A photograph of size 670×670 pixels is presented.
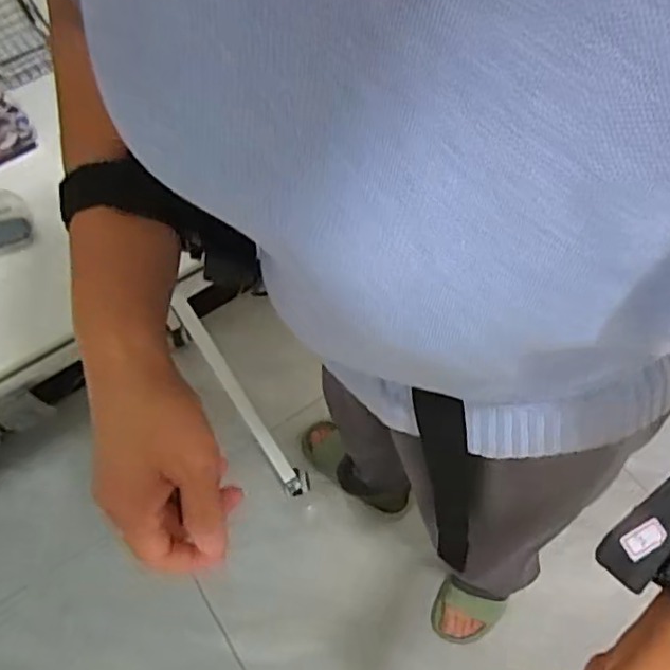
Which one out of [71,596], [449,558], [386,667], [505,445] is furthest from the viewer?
[71,596]

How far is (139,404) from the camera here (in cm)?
33.5

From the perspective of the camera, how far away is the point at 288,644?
118.9 cm

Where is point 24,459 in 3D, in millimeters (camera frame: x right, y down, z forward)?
(-645, 278, 1441)

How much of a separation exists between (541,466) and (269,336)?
1.002 metres

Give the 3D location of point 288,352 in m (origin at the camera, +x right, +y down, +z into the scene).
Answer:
(-0.088, 0.050, 1.422)

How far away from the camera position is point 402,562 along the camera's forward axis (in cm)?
125.3

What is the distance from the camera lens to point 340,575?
125.6 centimetres

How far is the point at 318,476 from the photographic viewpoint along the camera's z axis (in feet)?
4.386

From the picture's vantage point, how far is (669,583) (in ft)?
1.075

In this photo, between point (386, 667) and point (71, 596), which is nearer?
point (386, 667)

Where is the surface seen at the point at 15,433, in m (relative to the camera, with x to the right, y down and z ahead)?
(-0.657, 0.219, 1.431)

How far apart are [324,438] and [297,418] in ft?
0.230

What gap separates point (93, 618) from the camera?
1.254 meters

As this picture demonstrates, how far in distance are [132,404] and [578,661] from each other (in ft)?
3.492

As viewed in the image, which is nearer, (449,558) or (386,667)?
(449,558)

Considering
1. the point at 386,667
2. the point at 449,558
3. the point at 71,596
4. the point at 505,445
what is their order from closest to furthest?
the point at 505,445
the point at 449,558
the point at 386,667
the point at 71,596

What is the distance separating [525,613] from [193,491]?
102.7 cm

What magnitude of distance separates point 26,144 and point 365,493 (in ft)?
2.313

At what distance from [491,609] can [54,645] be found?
81.5 centimetres

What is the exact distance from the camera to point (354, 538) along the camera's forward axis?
4.227ft

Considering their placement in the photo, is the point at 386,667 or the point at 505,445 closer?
the point at 505,445

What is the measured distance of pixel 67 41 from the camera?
37.7 centimetres
